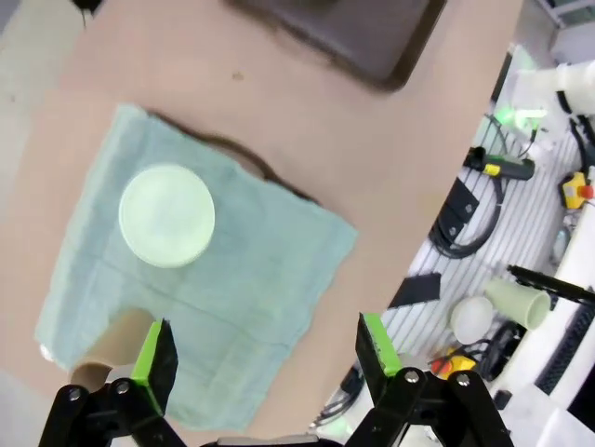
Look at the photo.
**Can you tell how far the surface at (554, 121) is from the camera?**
I'd say 56.3 centimeters.

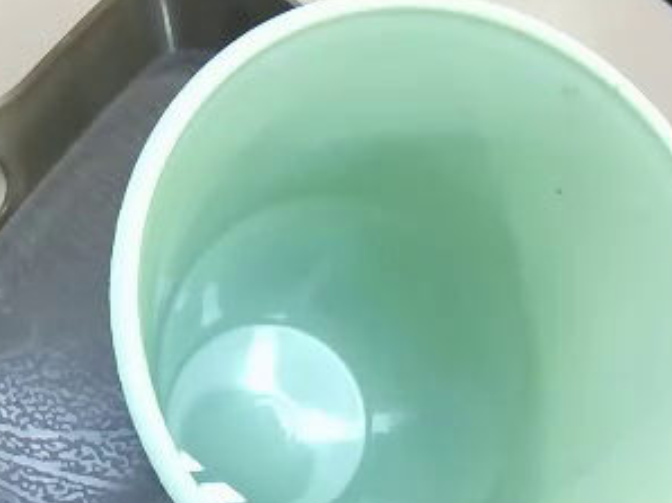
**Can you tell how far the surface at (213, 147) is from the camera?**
I'd say 11.8 centimeters.

